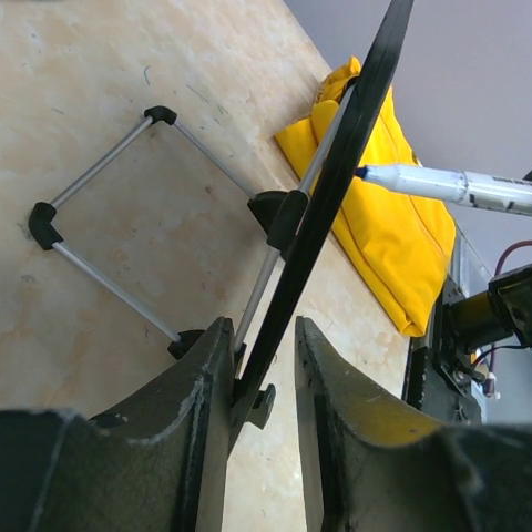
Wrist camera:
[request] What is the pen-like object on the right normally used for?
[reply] Writing or drawing
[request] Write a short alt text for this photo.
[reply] Dark gripper jaws reach toward a black board on a thin metal frame, with a marker and folded yellow cloth nearby.
[request] Is the gripper more to the left than the marker located at 450,186 is?
[reply] Yep.
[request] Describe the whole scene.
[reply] A gripper's dark jaws come in from the bottom of the view, on either side of the lower end of a thin black panel seen nearly edge-on. The panel is joined to a frame of metal rods with black corner pieces, standing on a mottled beige surface. A marker points at the panel from the right, with folded yellow fabric and some dark equipment behind it.
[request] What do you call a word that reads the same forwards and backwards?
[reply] A palindrome
